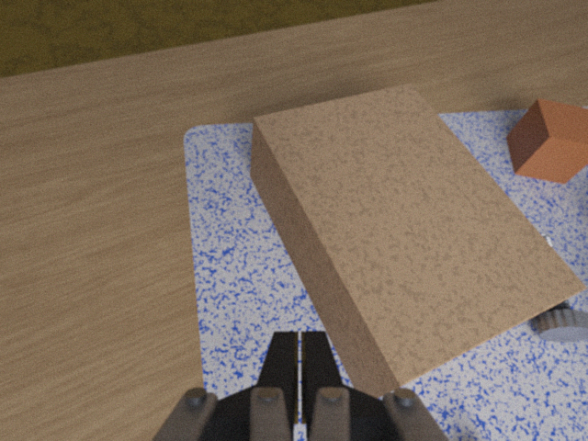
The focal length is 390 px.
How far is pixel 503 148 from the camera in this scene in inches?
13.21

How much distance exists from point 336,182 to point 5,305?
0.19 metres

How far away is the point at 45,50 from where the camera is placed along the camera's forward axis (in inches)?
63.17

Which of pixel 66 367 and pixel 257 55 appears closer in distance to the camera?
pixel 66 367

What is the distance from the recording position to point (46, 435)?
0.18 metres

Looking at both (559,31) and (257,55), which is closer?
(257,55)

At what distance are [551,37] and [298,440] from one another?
50.6 centimetres

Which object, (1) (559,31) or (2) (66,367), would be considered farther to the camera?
(1) (559,31)

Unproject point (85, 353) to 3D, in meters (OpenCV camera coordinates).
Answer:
(-0.109, 0.070, 0.206)

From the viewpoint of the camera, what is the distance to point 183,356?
0.21m

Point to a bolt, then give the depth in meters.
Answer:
(562, 321), 0.225 meters

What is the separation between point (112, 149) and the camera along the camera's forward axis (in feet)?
0.92

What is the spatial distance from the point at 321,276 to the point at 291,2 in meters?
2.18

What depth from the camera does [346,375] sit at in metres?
0.22

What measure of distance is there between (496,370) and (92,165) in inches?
11.43

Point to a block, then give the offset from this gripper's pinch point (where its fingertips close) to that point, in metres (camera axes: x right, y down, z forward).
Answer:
(549,141), offset (0.187, -0.103, 0.161)

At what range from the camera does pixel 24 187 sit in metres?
0.25

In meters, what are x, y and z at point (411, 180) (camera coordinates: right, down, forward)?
(0.067, -0.023, 0.223)

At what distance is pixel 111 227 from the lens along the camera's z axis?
247mm

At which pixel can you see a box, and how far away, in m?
[399,234], 0.202 m
